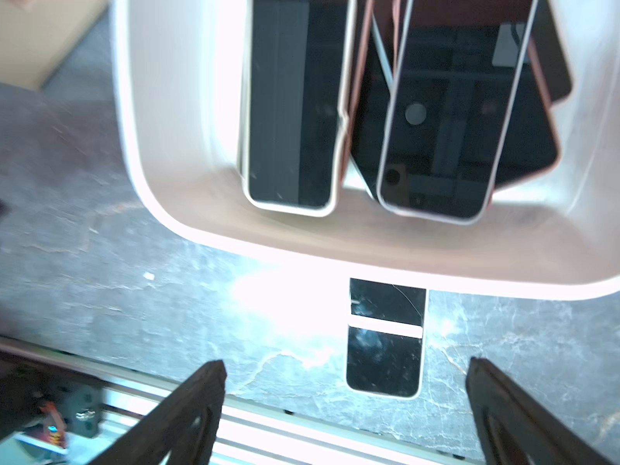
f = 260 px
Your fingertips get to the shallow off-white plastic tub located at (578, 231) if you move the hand 6.6 inches right, 0.1 inches up and 4.1 inches forward.
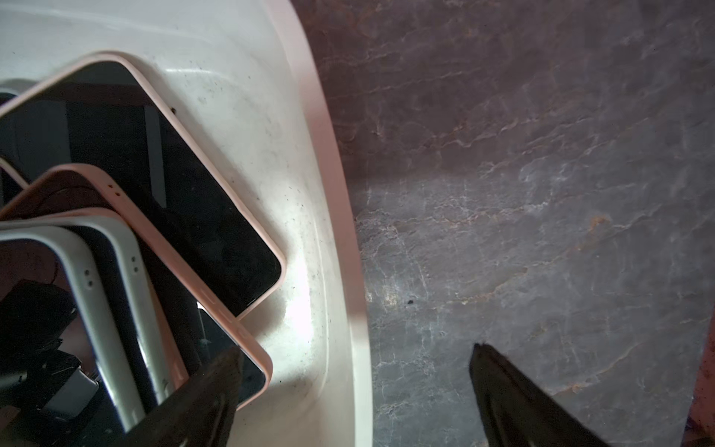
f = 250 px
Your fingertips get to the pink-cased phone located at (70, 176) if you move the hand 5.2 inches left, 2.1 inches up and 1.9 inches forward.
